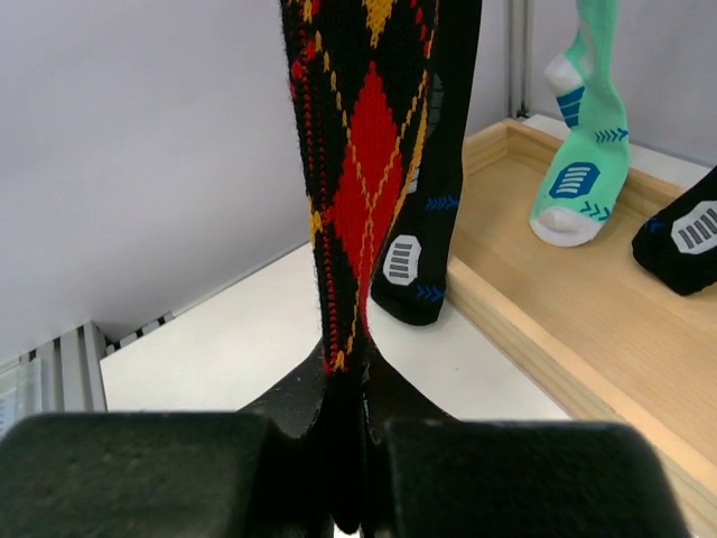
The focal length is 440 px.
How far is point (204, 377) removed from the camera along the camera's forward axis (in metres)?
0.450

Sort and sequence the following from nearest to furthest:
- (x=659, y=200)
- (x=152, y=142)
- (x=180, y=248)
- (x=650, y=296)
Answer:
(x=650, y=296) < (x=659, y=200) < (x=152, y=142) < (x=180, y=248)

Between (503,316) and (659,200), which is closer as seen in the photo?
(503,316)

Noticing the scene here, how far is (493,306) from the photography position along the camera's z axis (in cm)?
37.0

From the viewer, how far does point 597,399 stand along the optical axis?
29.8cm

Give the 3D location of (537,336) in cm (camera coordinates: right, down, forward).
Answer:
(13.8, 5.0, 33.8)

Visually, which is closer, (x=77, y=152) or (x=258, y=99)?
(x=77, y=152)

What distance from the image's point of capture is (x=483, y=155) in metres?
0.579

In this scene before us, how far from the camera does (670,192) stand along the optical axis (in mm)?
422

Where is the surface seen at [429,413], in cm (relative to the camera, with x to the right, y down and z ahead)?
(1.3, 2.5, 7.9)

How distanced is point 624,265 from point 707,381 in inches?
5.19

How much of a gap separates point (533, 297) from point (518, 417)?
0.413ft

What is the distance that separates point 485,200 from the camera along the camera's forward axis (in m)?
0.548

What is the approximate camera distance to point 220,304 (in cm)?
52.6

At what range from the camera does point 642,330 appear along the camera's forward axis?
14.68 inches

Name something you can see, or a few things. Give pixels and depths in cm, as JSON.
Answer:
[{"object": "teal sock", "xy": [577, 179], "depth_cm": 45.1}]

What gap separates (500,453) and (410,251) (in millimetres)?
397

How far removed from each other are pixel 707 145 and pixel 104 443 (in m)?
0.685
